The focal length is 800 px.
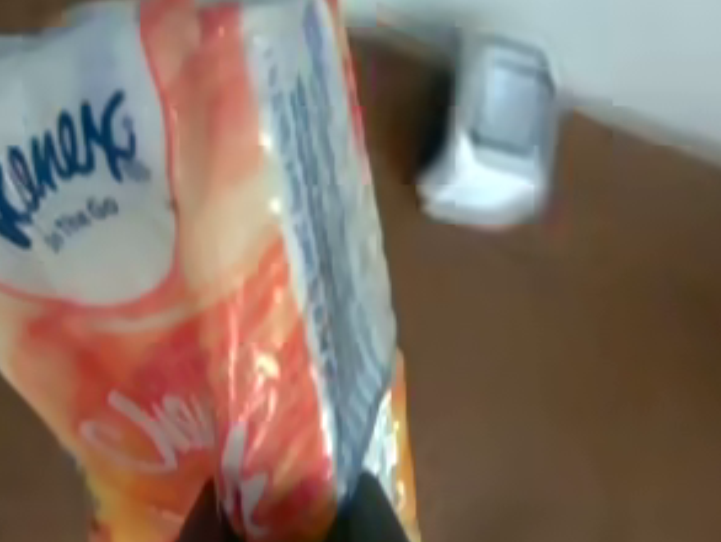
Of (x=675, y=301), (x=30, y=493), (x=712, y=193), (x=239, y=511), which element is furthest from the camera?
(x=712, y=193)

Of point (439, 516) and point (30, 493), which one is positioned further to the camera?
point (439, 516)

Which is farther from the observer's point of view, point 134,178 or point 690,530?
point 690,530

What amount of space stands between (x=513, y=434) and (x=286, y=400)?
0.579m

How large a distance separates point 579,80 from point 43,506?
1.912 ft

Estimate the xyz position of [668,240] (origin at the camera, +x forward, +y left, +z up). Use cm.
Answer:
(79.3, -29.5, 3.0)

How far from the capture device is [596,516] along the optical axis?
0.662 m

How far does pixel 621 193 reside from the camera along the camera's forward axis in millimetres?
777

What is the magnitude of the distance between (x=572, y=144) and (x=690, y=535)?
357 mm

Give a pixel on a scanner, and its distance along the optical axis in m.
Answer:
[488, 136], 0.615 m

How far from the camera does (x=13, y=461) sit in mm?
456

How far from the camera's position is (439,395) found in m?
0.616

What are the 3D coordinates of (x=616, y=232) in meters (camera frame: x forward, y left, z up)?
(0.759, -0.235, 0.036)

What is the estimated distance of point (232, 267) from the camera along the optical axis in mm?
86

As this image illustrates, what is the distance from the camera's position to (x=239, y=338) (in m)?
0.086

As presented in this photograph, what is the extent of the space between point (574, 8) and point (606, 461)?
0.372 m

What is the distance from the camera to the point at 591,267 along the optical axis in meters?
0.732

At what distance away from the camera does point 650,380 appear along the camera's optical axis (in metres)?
0.732
